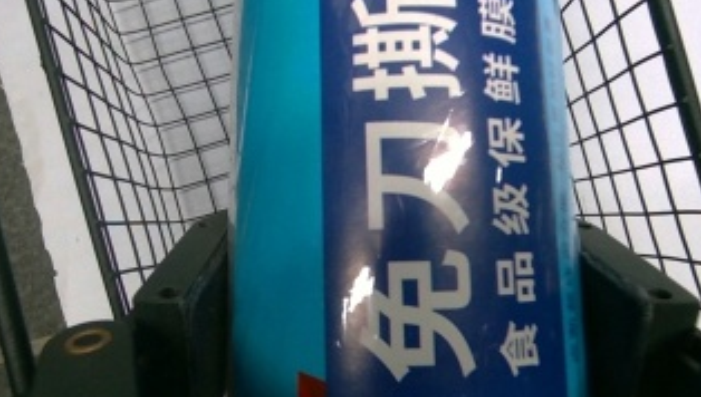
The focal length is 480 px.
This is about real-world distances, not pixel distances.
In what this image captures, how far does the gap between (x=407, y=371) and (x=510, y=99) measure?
39 millimetres

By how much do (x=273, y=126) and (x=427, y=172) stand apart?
0.023 m

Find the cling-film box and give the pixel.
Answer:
(411,239)

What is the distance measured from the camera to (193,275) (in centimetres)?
7.3

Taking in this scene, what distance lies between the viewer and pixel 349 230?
63 mm

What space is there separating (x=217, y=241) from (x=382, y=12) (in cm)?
4.7

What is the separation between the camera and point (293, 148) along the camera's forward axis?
0.219ft

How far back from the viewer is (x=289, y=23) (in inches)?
2.72

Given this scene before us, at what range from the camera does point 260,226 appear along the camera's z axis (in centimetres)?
6.9

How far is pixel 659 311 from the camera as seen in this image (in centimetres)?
6.8

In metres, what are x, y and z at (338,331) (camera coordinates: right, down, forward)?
(-0.002, 0.017, 0.062)

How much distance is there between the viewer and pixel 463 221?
6.3 cm

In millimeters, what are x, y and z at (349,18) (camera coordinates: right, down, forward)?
(0, -24, 67)

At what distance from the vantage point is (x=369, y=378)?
0.197 feet
